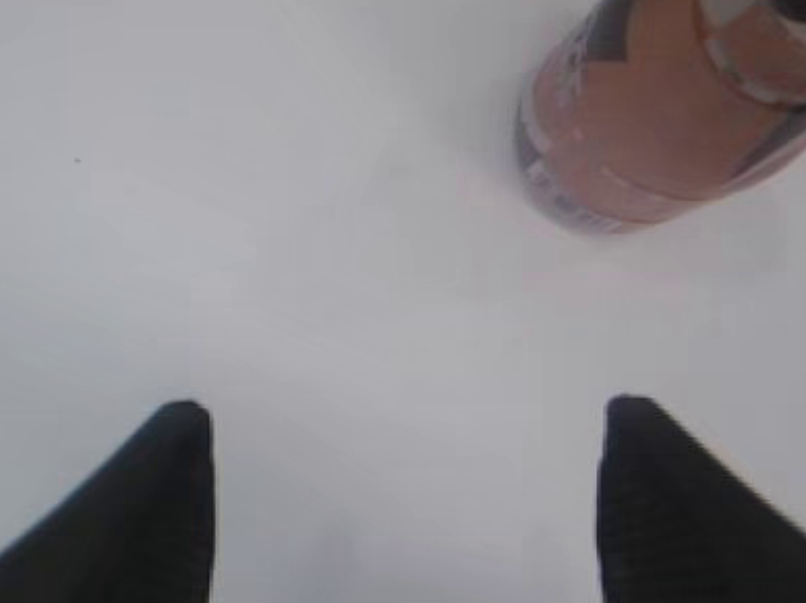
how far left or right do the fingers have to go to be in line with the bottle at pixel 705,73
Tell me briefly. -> 2.3 in to the right or so.
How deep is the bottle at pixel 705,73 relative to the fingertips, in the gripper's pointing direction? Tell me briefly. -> Something like 3.6 in.
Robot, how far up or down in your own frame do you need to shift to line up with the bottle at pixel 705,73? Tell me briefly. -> Should be 1.0 in up.
